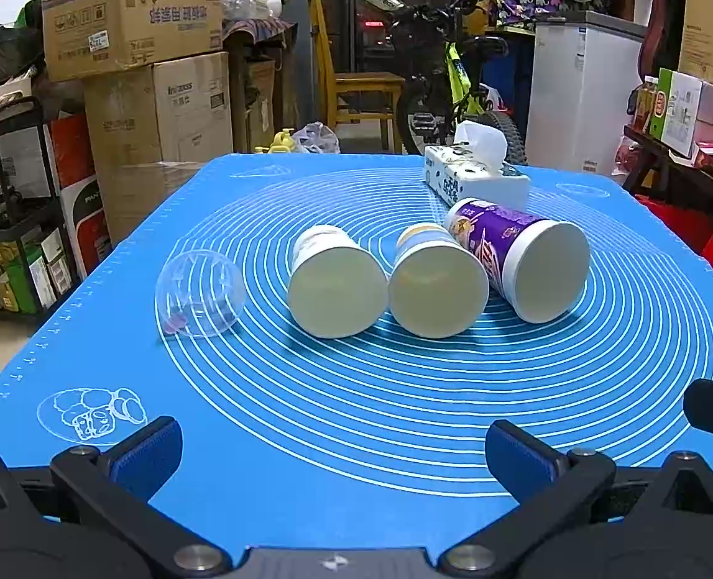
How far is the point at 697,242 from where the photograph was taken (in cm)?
99.0

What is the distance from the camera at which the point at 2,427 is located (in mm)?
228

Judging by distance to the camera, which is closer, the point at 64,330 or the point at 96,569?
the point at 96,569

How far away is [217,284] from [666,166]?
137.1 centimetres

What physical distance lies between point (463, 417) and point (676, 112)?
1.169 metres

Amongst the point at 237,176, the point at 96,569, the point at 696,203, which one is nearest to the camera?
the point at 96,569

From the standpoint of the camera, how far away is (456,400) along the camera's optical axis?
27.2 centimetres

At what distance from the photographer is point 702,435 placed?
23.5cm

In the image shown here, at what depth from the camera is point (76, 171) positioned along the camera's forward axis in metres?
1.053

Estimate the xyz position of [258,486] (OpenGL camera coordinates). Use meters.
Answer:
(-0.049, -0.099, -0.216)

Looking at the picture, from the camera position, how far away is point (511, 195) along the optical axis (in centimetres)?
50.8

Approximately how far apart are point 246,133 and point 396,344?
4.445 ft

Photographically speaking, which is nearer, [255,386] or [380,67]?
[255,386]

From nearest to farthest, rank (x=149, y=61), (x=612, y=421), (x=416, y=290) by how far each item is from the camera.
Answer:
1. (x=612, y=421)
2. (x=416, y=290)
3. (x=149, y=61)

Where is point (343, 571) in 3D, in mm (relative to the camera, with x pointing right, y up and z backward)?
(-1, -38, -55)

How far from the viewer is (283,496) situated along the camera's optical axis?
0.211 m

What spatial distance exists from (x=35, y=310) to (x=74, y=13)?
29.53 inches

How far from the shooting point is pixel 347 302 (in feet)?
1.024

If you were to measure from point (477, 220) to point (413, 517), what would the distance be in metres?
0.251

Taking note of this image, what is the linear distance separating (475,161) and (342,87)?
1.756 metres

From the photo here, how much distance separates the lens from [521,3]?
5.888 ft

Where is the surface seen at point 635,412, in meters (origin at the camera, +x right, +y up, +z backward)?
(0.184, -0.078, -0.258)

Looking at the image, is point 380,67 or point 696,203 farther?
point 380,67
